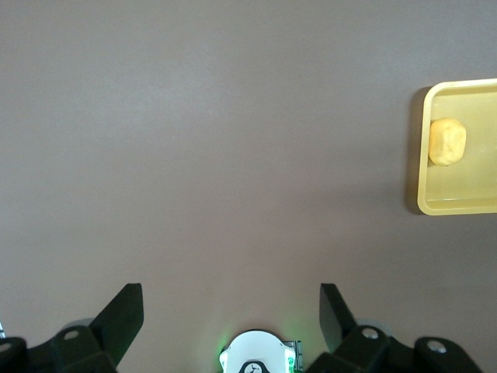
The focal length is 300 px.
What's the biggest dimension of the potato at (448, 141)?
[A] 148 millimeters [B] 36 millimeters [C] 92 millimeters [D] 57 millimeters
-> [C]
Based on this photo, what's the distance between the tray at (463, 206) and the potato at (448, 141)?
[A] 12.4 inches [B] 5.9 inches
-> [B]
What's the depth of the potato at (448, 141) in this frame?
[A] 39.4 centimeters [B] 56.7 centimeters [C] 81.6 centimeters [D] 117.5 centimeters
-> [B]
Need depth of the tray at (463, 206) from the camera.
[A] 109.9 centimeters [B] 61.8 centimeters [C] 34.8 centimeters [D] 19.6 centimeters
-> [B]
